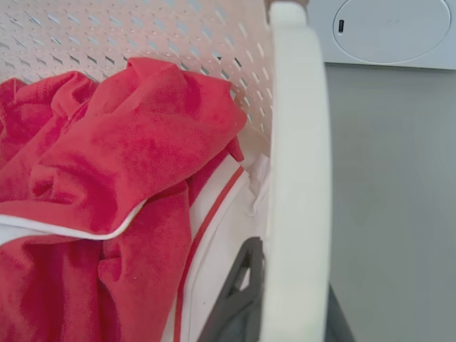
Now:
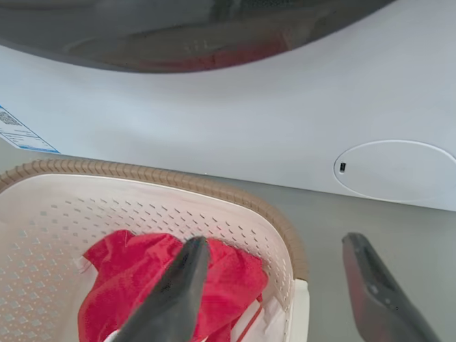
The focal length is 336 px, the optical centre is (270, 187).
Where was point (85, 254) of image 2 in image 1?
out of view
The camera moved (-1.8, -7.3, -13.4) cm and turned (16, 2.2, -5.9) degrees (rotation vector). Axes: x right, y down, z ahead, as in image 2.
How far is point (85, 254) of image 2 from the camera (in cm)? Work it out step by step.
Same point in image 1: out of view, so can't triangulate
Depth ~ 37.3 cm
